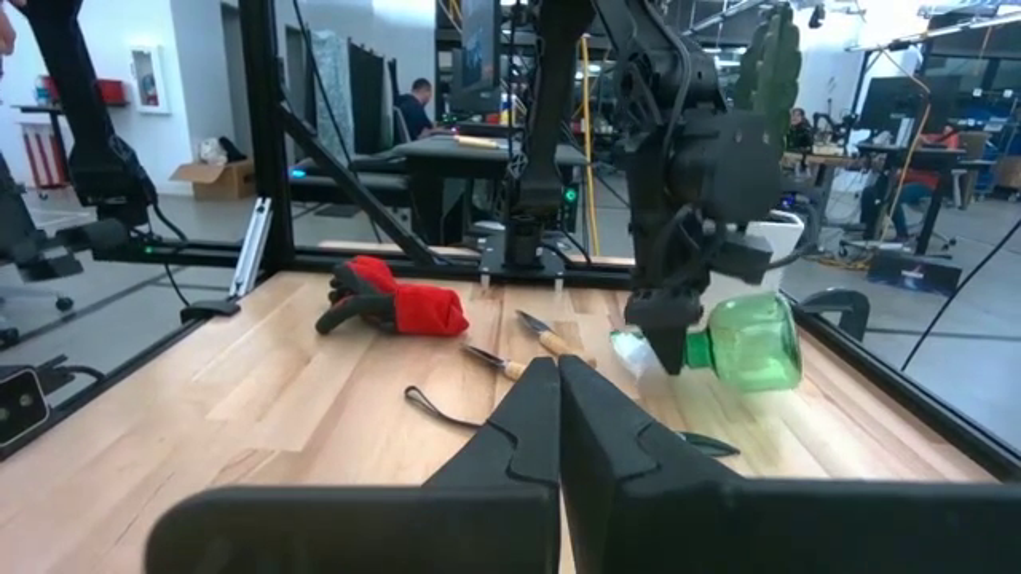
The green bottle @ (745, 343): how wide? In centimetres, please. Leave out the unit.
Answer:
9.6
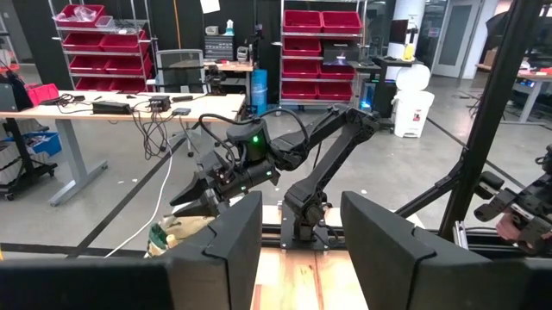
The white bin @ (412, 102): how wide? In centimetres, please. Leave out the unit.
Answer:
39.9
